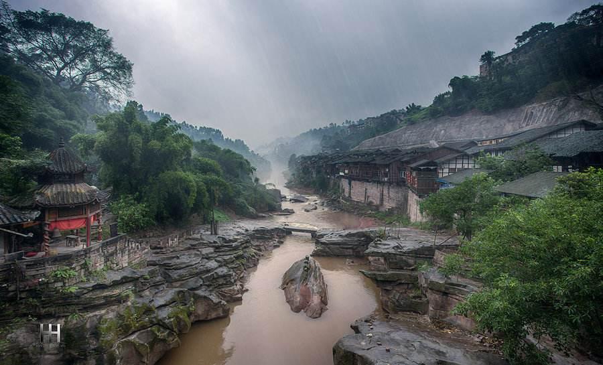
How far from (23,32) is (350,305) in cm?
5230

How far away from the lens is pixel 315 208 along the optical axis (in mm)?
56031

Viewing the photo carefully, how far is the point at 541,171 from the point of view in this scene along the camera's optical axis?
76.7ft

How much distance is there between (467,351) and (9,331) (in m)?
18.5

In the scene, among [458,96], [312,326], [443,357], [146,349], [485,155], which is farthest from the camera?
[458,96]

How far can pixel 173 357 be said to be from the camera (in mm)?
15492

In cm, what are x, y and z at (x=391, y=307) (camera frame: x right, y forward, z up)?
(580, 1958, -802)

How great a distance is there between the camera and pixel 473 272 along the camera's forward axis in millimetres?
12453

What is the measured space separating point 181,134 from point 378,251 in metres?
20.9

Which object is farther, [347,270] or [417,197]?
[417,197]

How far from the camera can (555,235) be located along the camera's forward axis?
8.65m

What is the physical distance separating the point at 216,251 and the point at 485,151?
1398 inches

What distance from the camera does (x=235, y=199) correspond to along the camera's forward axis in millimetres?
45594

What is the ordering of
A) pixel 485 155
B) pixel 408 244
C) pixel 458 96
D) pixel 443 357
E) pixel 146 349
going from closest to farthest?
pixel 443 357
pixel 146 349
pixel 408 244
pixel 485 155
pixel 458 96

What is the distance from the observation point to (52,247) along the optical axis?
17.7 metres

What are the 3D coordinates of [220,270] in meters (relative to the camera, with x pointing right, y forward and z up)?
(-5.87, 22.09, -6.38)

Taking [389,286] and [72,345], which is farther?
[389,286]

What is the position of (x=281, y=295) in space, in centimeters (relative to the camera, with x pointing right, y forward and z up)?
(-144, 2214, -825)

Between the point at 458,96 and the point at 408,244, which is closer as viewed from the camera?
the point at 408,244

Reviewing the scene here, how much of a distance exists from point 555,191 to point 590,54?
47.6 metres

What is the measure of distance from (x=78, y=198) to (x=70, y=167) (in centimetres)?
194

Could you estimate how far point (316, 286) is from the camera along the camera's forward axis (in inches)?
834

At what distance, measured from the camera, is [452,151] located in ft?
129
